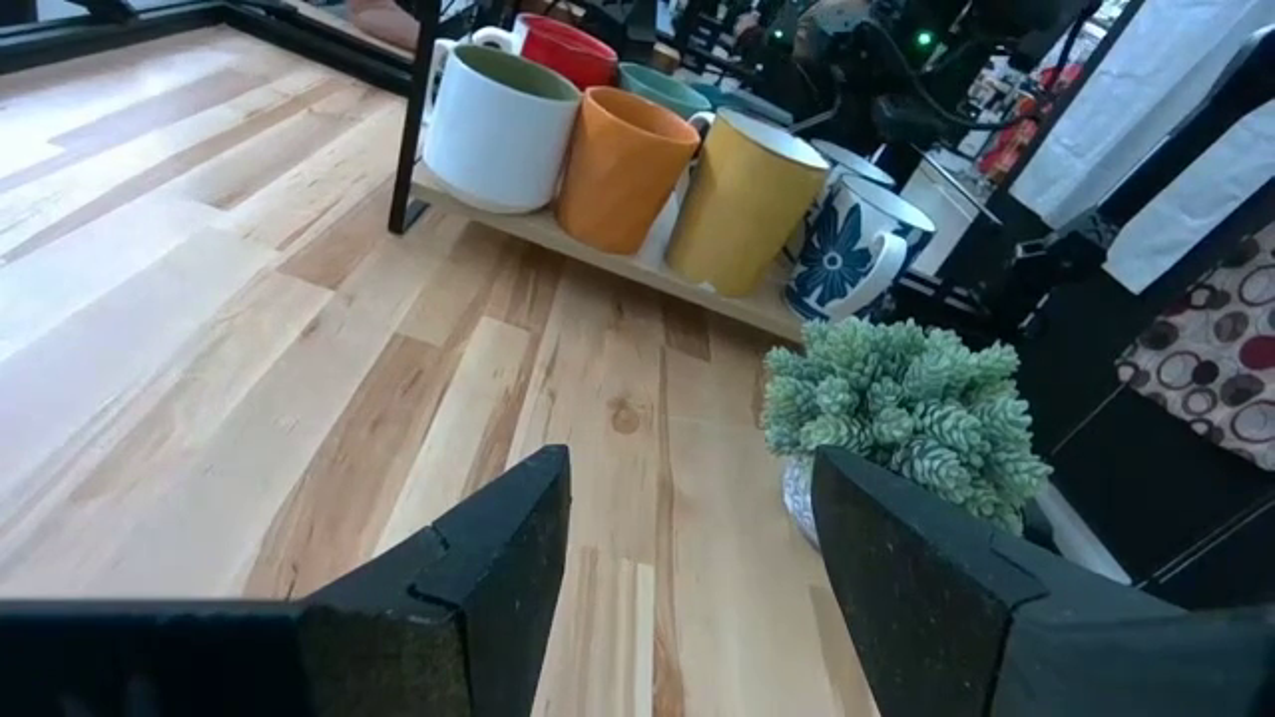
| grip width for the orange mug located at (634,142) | 3.1 in. |
